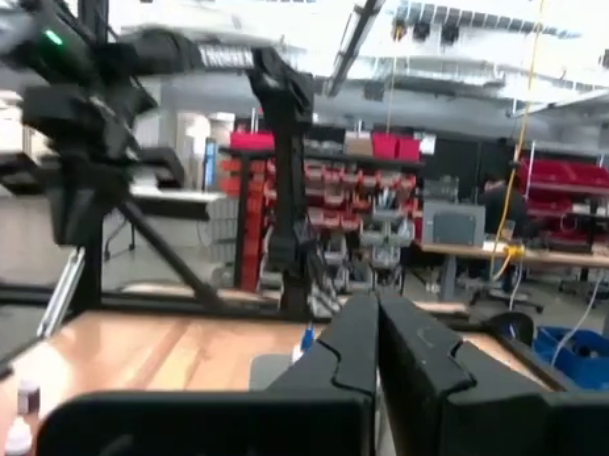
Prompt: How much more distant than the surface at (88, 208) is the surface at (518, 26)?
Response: 144.4 in

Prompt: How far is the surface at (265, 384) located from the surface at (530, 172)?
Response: 161.6 in

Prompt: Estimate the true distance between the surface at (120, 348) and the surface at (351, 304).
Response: 23.9 in

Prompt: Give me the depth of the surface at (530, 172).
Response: 151.8 in

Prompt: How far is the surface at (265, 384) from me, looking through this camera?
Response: 16.8 in

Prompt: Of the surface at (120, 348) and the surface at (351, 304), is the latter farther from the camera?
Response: no

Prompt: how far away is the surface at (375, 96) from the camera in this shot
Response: 185.3 in

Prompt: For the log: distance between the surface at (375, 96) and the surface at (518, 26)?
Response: 61.5 in

